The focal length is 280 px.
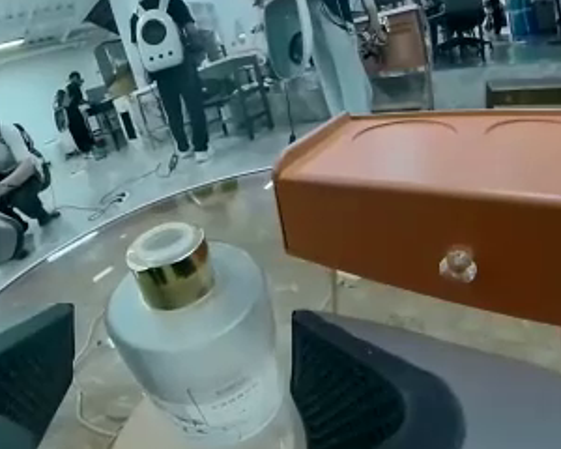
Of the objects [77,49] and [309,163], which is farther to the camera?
[77,49]

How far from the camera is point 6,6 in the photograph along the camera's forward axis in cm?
206.5

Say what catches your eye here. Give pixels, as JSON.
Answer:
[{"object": "small container", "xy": [195, 360]}]

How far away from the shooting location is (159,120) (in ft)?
10.979

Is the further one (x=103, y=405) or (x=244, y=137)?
(x=244, y=137)

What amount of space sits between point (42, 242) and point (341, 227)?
6.245 ft

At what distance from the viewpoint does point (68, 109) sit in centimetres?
316.9

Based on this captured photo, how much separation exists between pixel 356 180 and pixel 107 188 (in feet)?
8.120

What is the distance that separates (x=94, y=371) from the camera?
2.090 feet

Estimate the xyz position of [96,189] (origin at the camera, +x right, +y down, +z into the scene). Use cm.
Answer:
(-160.8, -27.0, 212.3)

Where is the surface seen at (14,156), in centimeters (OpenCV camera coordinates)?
(-177.2, -41.3, 130.2)

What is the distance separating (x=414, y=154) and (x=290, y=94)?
2.687 m

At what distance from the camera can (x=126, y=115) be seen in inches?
130.82

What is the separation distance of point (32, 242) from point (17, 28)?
447.0cm

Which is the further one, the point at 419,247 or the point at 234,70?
the point at 234,70

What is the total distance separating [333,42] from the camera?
1.296 m

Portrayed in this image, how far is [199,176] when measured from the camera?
74.52 inches

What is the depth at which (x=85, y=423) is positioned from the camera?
49.9 centimetres
